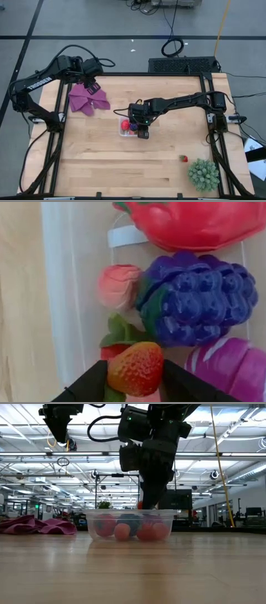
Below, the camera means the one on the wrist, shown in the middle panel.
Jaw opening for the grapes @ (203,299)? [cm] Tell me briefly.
Best guess: 4.2 centimetres.
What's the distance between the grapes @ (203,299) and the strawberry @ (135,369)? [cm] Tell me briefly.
4.6 centimetres or so.
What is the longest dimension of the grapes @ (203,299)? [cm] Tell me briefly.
Approximately 6.3 centimetres.
